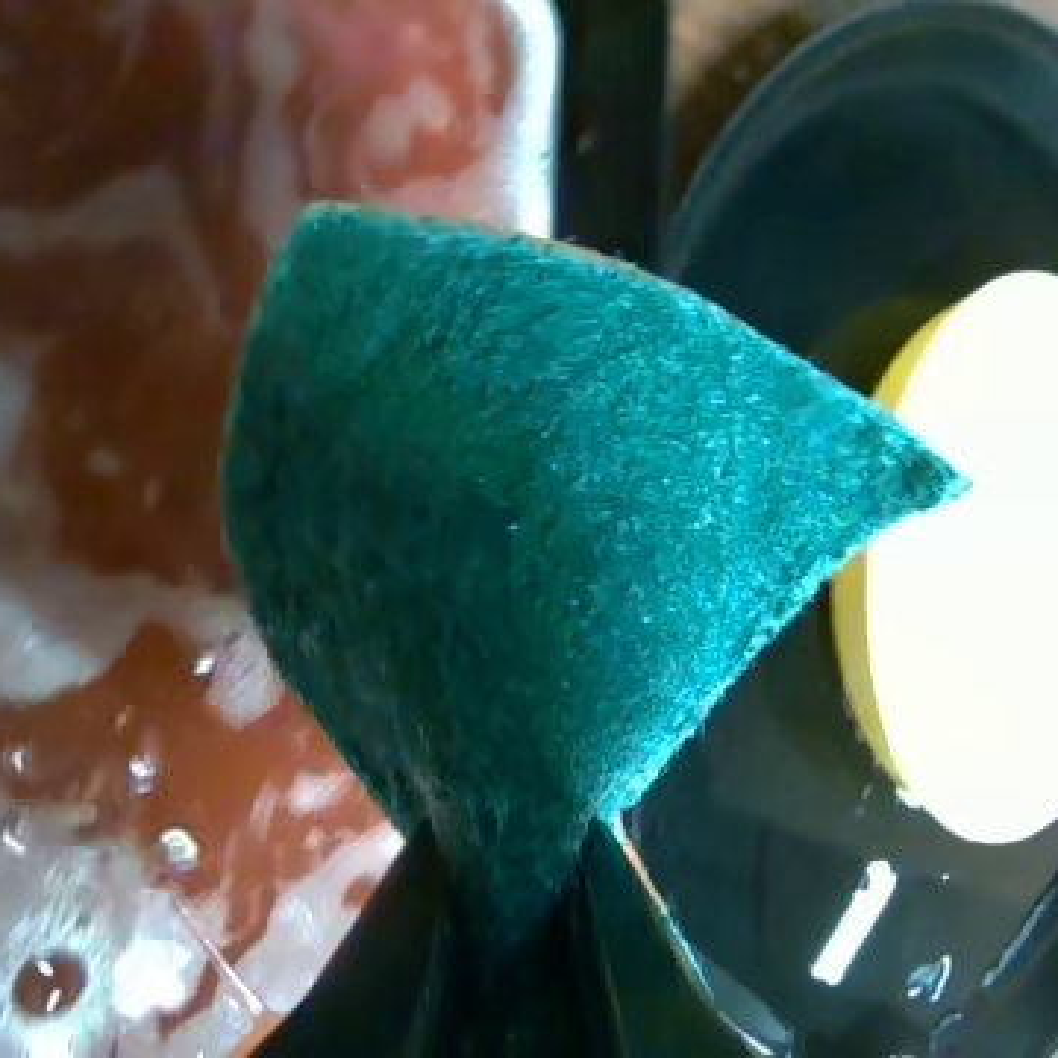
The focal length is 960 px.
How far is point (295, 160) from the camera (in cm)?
17.8
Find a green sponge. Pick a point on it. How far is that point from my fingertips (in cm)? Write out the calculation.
Where the fingertips would meet: pixel (501, 870), depth ~ 9.5 cm
Green sponge: pixel (556, 486), depth ~ 8.4 cm
Forward = object depth - fingertip depth = 8.4 - 9.5 = -1.1 cm
Right of the fingertips ~ 0.5 cm
Down from the fingertips ~ -3.8 cm
Distance = sqrt(forward**2 + right**2 + down**2) = sqrt((-1.1)**2 + 0.5**2 + (-3.8)**2) = 4.0 cm
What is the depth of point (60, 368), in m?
0.16
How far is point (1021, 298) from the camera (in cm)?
31.5
